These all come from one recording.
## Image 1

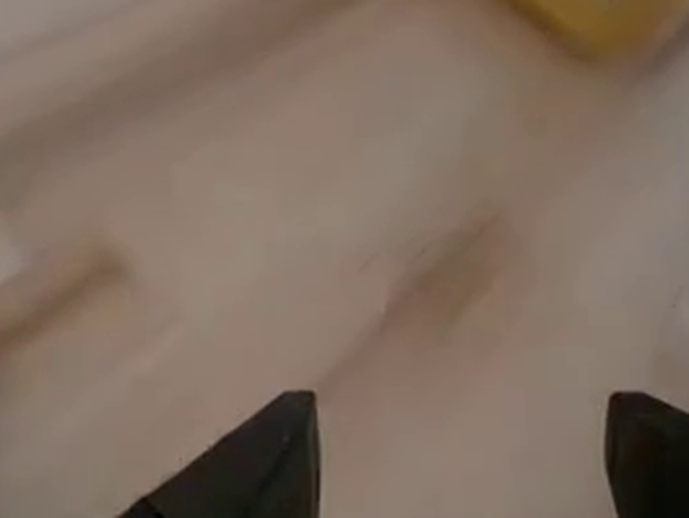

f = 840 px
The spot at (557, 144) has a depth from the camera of 15.4 inches.
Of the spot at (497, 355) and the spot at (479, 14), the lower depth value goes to the spot at (497, 355).
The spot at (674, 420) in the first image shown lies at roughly 3.6 inches from the camera.
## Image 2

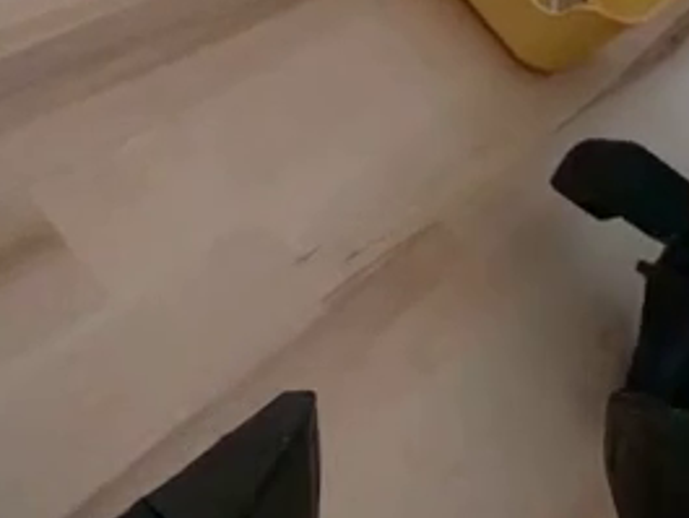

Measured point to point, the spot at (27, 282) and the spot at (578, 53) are 10.8 inches apart.
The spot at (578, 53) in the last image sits 16.0 inches from the camera.
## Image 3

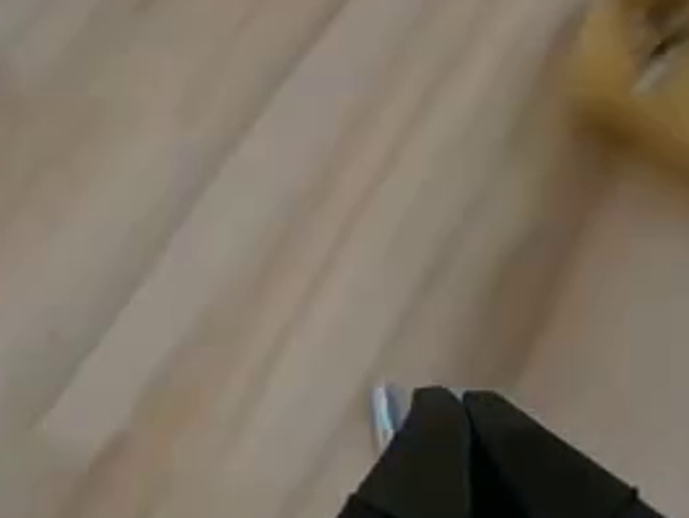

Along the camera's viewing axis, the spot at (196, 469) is 11.3 inches out.
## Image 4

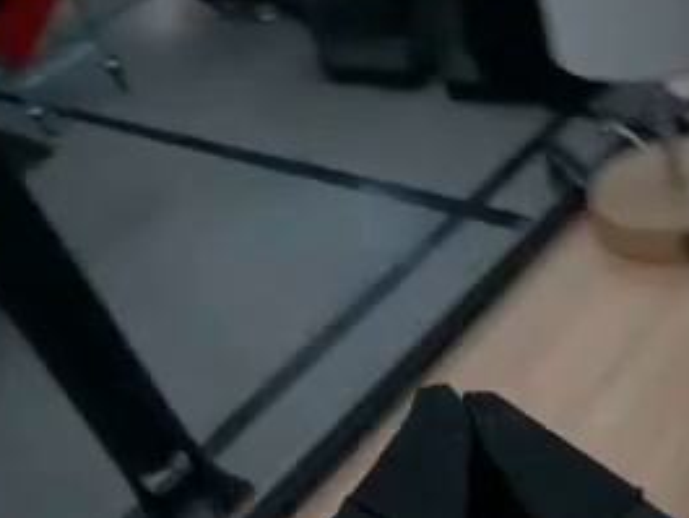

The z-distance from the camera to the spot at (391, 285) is 86.0 inches.
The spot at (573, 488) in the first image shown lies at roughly 12.4 inches from the camera.
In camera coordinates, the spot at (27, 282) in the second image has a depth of 10.8 inches.
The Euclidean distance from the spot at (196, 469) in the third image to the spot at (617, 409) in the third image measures 6.5 inches.
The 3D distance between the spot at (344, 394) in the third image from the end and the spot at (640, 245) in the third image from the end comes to 7.4 inches.
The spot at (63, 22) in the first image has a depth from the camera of 13.0 inches.
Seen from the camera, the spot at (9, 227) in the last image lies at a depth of 49.2 inches.
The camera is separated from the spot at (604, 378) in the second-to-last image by 13.1 inches.
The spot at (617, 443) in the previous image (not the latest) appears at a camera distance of 12.8 inches.
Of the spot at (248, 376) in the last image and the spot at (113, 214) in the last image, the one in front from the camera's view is the spot at (248, 376) in the last image.
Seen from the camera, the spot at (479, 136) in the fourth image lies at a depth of 103.8 inches.
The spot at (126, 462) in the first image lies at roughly 10.5 inches from the camera.
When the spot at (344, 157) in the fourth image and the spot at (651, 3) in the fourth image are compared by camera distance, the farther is the spot at (344, 157) in the fourth image.
